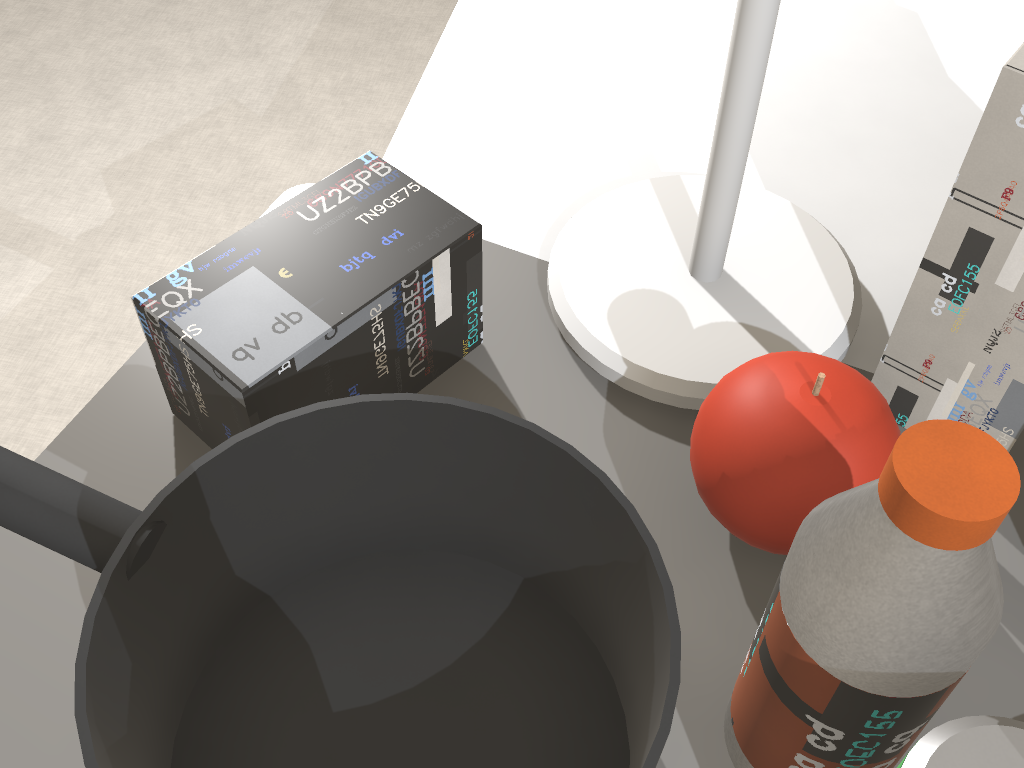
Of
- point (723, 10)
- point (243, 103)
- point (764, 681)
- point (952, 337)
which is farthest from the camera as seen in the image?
point (243, 103)

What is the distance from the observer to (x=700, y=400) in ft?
1.562

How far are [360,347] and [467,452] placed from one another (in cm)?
7.9

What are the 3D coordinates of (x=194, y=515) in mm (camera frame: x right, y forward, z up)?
(-103, 359, -43)

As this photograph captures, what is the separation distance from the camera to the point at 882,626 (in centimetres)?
28.4

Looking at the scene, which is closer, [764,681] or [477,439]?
[764,681]

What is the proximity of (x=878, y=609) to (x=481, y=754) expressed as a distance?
0.531 feet

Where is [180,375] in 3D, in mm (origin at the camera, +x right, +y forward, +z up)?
(-131, 438, 3)

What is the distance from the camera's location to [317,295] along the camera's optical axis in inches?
16.77

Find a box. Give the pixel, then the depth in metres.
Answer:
[318,303], 0.423 metres

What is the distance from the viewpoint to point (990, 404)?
0.444 metres

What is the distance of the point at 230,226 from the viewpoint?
1.585m

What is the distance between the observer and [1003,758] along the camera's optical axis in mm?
254

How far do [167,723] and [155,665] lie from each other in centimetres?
2.8

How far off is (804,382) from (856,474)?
3.8 cm

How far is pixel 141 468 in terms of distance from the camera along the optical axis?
18.24 inches

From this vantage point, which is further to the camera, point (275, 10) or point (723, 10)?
point (275, 10)

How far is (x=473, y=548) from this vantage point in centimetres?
42.9
